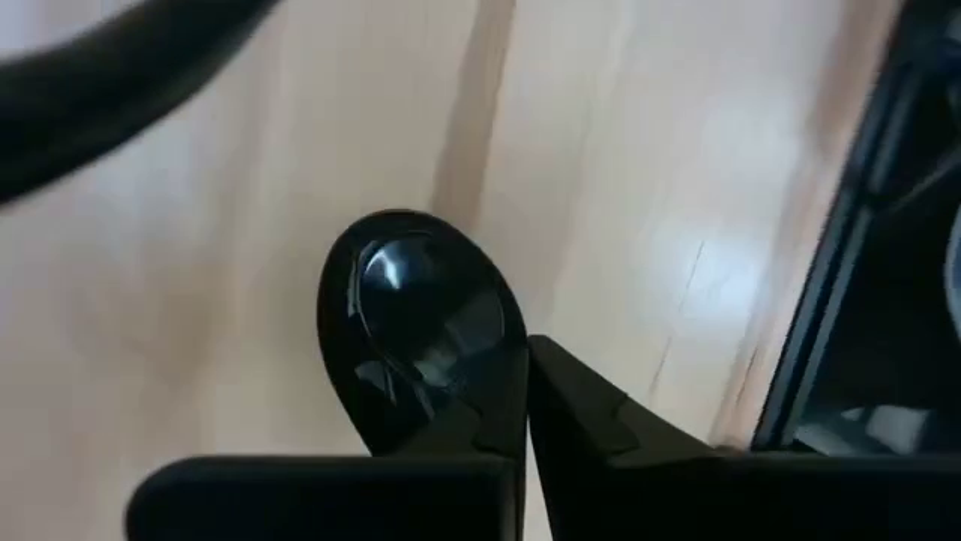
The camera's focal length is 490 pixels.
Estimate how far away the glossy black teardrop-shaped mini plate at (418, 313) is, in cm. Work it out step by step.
Physical span ≈ 4.5 cm
Opposite edges: (329, 374), (480, 250)
Span in pixels = √((480 − 329)² + (374 − 250)²) = 195 px
Depth = focal length × physical span ÷ span in pixels = 490 × 4.5 ÷ 195 = 11.3 cm
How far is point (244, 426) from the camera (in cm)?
12.5
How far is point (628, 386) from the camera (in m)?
0.162
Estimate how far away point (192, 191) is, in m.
0.109
